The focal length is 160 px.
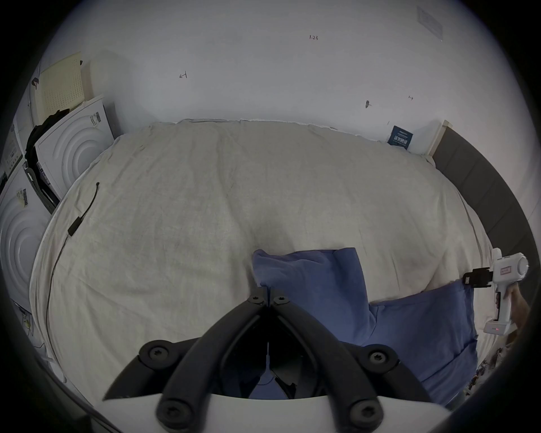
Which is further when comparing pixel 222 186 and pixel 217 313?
pixel 222 186

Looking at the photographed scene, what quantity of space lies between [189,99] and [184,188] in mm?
712

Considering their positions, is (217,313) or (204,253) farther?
(204,253)

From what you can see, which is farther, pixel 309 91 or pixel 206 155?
pixel 309 91

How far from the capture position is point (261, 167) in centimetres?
38.3

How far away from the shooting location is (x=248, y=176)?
35.6 centimetres

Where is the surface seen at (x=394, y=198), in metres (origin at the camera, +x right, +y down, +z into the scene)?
(0.345, -0.052, 0.359)

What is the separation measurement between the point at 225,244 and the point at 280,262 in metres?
0.092

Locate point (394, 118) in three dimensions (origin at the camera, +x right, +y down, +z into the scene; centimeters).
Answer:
(71.7, -57.3, 62.3)

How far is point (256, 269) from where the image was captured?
8.13 inches

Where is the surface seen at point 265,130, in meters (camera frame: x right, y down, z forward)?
(-0.022, -0.335, 0.562)

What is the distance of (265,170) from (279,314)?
347 mm

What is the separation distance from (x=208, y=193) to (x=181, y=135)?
1.336 ft

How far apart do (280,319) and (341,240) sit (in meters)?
0.228

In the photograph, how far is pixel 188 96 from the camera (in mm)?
636

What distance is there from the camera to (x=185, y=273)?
20.8cm

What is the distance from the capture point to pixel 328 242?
0.260 metres

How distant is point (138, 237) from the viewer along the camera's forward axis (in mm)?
235

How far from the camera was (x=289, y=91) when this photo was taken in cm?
62.7

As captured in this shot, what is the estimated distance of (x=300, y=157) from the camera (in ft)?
1.436

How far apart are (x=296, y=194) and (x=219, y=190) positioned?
0.524 feet

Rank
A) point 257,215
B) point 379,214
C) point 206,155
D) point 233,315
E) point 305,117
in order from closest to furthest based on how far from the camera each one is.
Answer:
point 233,315
point 257,215
point 379,214
point 206,155
point 305,117

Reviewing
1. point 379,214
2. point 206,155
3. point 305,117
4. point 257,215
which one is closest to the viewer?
point 257,215
